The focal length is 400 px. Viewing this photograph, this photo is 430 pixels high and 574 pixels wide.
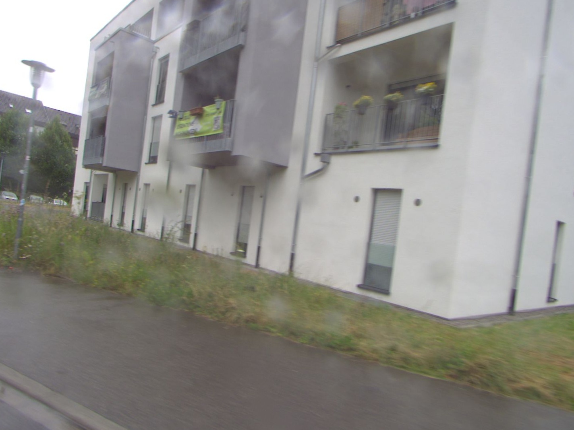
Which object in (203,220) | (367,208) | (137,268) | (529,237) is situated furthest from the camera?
(203,220)

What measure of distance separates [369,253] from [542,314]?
5331 mm

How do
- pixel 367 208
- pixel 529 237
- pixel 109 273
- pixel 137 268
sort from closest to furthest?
pixel 109 273 < pixel 137 268 < pixel 367 208 < pixel 529 237

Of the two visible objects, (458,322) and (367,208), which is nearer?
(458,322)

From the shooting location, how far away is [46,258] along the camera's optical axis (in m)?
8.04

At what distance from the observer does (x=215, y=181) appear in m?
15.2

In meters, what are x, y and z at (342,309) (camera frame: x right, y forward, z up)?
(1.00, 7.37, -1.69)

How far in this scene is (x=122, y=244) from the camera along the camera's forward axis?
48.8 feet

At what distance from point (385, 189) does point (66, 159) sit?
56.6 m

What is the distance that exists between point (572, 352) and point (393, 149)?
5.10 metres

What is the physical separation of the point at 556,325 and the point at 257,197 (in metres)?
8.51

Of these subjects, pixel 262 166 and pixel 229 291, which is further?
pixel 262 166

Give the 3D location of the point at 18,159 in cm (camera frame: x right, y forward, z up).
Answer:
(-3498, 4938, 702)

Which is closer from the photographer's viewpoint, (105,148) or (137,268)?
(137,268)

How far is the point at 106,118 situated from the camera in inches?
897

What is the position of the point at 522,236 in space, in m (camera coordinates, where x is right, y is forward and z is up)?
(5.85, 10.42, -0.53)

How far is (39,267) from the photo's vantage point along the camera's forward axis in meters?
7.89

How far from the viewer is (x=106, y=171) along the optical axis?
75.7ft

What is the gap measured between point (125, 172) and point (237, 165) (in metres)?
11.1

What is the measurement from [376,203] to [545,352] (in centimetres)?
454

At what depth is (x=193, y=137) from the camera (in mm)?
12768

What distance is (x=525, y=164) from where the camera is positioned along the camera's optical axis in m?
10.4

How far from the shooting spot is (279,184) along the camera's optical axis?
12.5m
